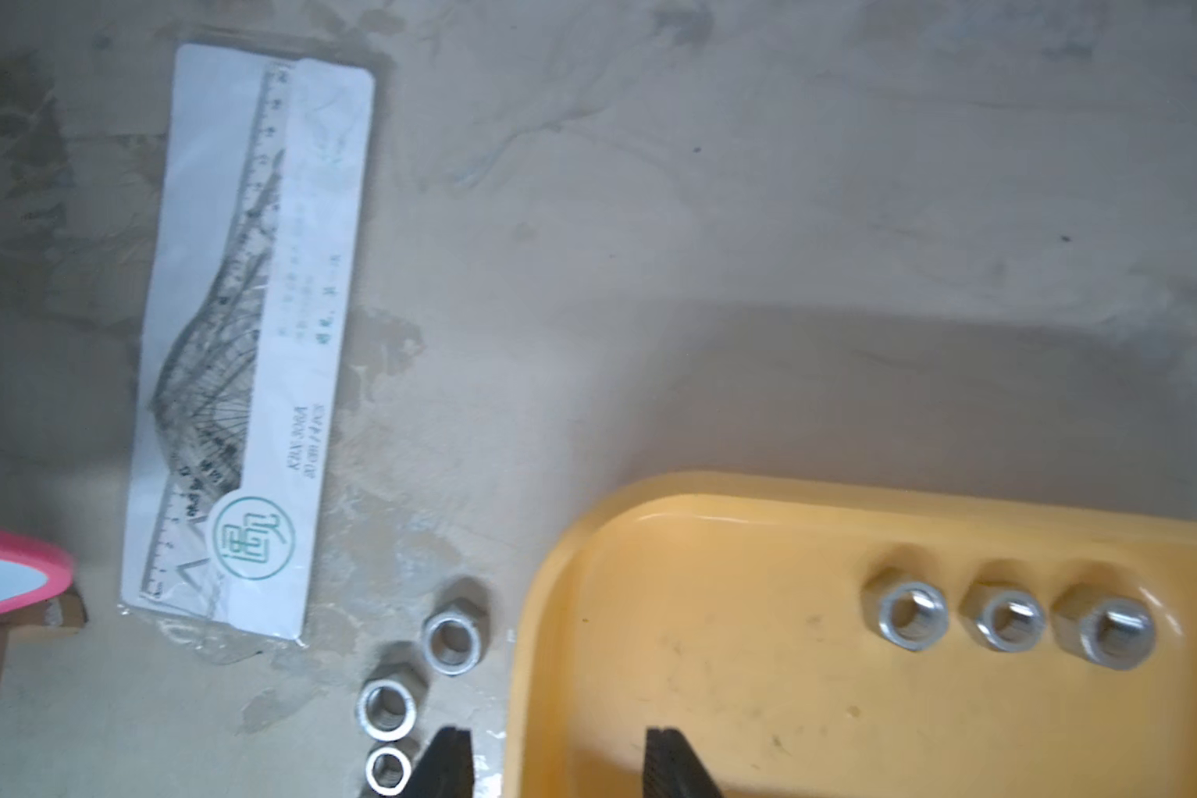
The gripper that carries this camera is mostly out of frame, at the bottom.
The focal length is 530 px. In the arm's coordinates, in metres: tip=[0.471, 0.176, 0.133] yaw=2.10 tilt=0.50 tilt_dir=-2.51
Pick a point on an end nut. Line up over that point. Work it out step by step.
End nut: pixel (1106, 626)
Going straight down, the gripper lands at: (577, 615)
Error right in the picture ≈ 0.187 m
Error up in the picture ≈ 0.002 m
Picture right, in the arm's axes = (cos(yaw), sin(yaw)) = (cos(2.10), sin(2.10)) = (-0.505, 0.863)
Picture up, in the arm's axes = (-sin(yaw), cos(yaw)) = (-0.863, -0.505)
Move = error right · picture right + error up · picture up = 0.187 · (-0.505, 0.863) + 0.002 · (-0.863, -0.505) = (-0.096, 0.160) m
Target = tip + move = (0.471, 0.176) + (-0.096, 0.160) = (0.375, 0.336) m
Length of the move = √((-0.096)² + 0.160²) = 0.187 m
Lined up before the move (within 0.02 m)? 0.187 ≥ 0.02, so no
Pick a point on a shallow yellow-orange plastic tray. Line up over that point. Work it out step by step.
Shallow yellow-orange plastic tray: pixel (960, 789)
Going straight down, the gripper lands at: (577, 615)
Error right in the picture ≈ 0.145 m
Error up in the picture ≈ -0.058 m
Picture right, in the arm's axes = (cos(yaw), sin(yaw)) = (cos(2.10), sin(2.10)) = (-0.505, 0.863)
Picture up, in the arm's axes = (-sin(yaw), cos(yaw)) = (-0.863, -0.505)
Move = error right · picture right + error up · picture up = 0.145 · (-0.505, 0.863) + (-0.058) · (-0.863, -0.505) = (-0.023, 0.154) m
Target = tip + move = (0.471, 0.176) + (-0.023, 0.154) = (0.448, 0.330) m
Length of the move = √((-0.023)² + 0.154²) = 0.156 m
Lined up before the move (within 0.02 m)? 0.156 ≥ 0.02, so no
